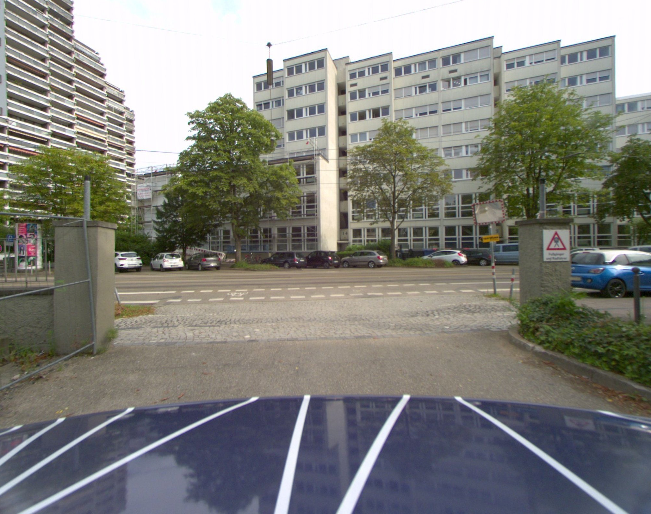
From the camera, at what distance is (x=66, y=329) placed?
394 centimetres

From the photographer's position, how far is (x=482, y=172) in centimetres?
3165

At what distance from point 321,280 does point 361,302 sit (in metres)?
5.97

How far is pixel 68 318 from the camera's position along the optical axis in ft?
12.9

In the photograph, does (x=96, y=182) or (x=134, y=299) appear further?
(x=96, y=182)

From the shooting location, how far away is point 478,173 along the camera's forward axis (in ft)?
102

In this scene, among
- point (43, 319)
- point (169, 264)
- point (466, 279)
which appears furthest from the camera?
point (169, 264)

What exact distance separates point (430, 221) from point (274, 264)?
21617mm

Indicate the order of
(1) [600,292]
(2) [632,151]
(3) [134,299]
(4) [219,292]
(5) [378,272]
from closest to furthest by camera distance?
(1) [600,292]
(3) [134,299]
(4) [219,292]
(5) [378,272]
(2) [632,151]

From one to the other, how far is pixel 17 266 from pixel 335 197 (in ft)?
114

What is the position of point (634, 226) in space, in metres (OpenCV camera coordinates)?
(37.07, -3.68, 37.86)

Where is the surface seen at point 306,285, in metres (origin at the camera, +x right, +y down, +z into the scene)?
(-0.92, 1.32, 13.60)

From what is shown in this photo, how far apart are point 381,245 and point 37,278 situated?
29.4 metres

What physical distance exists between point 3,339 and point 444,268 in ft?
79.8

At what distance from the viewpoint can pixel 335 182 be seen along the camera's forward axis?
1474 inches

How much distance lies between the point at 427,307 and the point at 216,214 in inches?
861

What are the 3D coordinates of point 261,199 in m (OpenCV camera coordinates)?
(-5.59, -4.94, 24.68)

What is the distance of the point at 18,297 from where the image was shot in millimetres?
4040

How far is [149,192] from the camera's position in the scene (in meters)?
36.1

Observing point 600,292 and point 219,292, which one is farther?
point 219,292

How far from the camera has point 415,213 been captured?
37.6m

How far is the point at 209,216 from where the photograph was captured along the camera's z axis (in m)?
25.9

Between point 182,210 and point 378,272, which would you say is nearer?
point 378,272
